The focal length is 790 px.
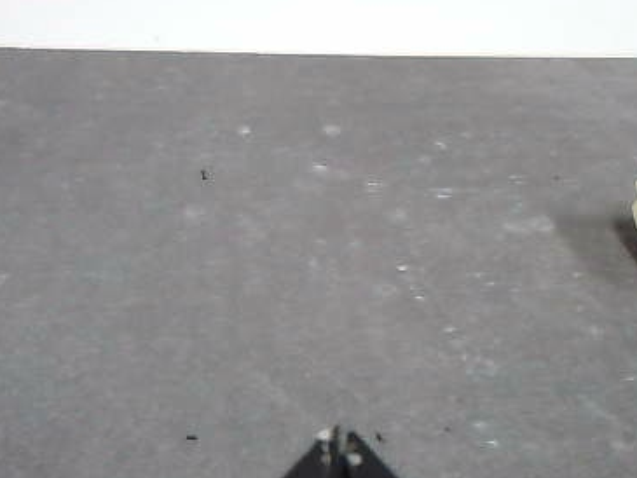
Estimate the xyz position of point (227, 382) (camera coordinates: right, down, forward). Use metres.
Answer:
(-0.038, 0.061, 0.330)

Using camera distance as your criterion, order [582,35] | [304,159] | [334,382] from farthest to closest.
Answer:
[582,35]
[304,159]
[334,382]

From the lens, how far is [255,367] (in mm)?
341

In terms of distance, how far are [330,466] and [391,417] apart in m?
0.21

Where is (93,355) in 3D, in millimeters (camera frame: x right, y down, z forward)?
(-98, 51, 344)

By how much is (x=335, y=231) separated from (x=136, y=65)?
334 mm

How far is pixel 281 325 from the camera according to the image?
14.57 inches

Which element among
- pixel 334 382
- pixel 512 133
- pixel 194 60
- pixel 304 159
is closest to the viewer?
pixel 334 382

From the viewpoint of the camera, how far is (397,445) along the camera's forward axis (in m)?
0.30

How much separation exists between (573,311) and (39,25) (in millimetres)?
547

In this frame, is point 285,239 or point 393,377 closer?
point 393,377

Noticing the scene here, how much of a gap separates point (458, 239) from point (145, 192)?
19.0cm

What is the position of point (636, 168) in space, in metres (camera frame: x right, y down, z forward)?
(0.221, -0.049, 0.553)

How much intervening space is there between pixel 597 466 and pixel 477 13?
0.55 meters

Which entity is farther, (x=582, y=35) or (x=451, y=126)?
(x=582, y=35)

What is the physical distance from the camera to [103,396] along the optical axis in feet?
1.05

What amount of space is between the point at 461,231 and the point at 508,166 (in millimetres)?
108

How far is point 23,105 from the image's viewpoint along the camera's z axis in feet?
1.99

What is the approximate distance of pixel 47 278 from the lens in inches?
15.65

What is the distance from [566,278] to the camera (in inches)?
16.51

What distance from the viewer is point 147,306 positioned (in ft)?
1.24

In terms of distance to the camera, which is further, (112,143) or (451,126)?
(451,126)

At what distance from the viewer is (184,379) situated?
0.33 meters
